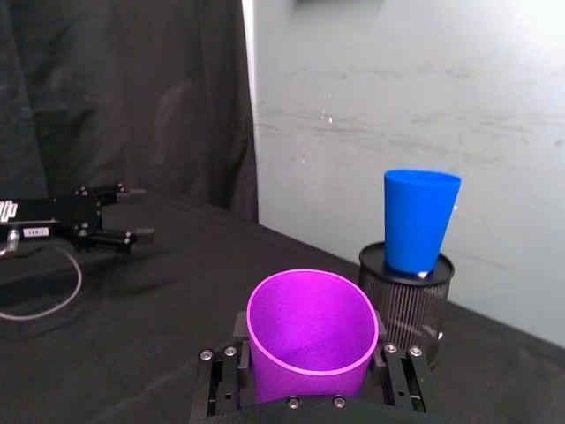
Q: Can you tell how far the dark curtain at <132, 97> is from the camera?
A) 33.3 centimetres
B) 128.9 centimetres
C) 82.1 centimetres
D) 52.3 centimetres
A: C) 82.1 centimetres
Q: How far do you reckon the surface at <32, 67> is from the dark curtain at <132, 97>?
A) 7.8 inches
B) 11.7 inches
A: A) 7.8 inches
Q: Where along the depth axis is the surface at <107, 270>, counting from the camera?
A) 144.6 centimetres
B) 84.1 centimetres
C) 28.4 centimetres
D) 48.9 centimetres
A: D) 48.9 centimetres
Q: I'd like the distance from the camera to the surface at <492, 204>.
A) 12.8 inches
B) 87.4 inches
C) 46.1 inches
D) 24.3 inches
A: D) 24.3 inches
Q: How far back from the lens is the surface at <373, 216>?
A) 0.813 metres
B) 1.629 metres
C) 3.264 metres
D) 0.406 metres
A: A) 0.813 metres
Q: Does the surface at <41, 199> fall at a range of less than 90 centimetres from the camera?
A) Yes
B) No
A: A) Yes
